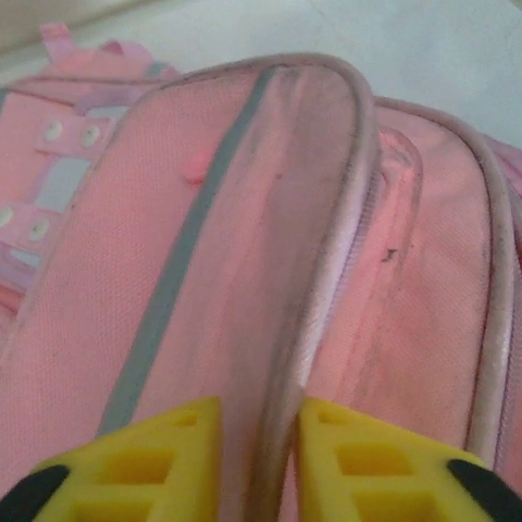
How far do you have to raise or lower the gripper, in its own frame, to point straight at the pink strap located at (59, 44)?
up by 83 mm
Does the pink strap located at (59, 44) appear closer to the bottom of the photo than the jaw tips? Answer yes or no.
no
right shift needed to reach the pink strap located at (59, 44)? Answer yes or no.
no
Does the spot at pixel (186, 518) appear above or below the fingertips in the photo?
below
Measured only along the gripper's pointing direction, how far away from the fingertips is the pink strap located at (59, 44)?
about 368 mm
